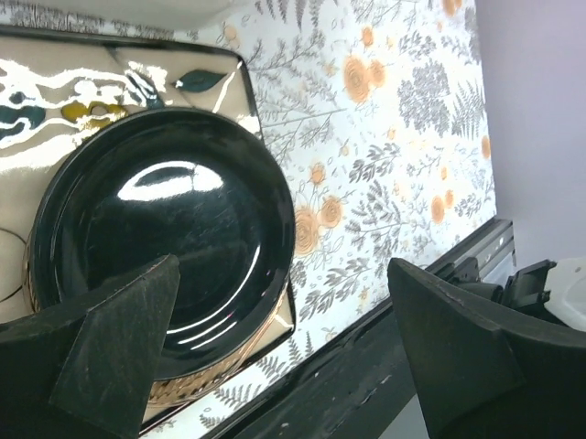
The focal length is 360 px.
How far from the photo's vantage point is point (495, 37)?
0.609m

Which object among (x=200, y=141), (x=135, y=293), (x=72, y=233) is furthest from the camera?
(x=200, y=141)

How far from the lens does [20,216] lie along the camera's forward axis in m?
0.169

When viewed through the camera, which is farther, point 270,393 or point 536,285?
point 536,285

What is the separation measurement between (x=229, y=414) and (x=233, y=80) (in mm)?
237

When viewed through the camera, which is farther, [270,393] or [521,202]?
[521,202]

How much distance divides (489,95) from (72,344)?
741mm

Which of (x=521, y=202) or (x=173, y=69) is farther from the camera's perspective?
(x=521, y=202)

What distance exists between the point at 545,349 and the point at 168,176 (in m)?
0.179

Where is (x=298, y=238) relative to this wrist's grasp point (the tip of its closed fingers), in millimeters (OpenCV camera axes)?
(12, -5, 157)

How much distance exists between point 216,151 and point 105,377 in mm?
138

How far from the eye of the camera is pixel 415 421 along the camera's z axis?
0.439m

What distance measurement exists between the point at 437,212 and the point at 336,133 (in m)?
0.224

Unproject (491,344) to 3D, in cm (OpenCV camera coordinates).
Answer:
(4.4, 2.6, 7.6)

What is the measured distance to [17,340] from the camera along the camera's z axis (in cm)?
6.3

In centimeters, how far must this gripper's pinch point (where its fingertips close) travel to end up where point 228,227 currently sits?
8.2

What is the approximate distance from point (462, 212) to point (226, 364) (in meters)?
0.450

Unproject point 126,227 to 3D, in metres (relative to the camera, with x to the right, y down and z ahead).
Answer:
(-0.082, 0.002, 0.185)

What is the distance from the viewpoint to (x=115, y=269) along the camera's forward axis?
0.597 ft

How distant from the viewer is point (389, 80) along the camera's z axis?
0.406 meters

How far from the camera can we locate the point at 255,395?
27.6 cm

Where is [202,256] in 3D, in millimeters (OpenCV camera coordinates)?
(-50, 20, 217)

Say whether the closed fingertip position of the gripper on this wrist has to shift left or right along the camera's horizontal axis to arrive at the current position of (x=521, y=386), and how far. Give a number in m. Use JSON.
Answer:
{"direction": "right", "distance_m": 0.045}

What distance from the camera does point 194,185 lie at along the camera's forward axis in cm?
20.6

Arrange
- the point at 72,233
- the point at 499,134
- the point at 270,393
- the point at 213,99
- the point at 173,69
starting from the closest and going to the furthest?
the point at 72,233
the point at 173,69
the point at 213,99
the point at 270,393
the point at 499,134

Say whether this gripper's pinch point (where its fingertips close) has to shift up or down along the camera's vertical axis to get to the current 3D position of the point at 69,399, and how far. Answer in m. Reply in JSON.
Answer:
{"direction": "down", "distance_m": 0.019}

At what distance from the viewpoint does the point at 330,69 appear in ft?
1.102
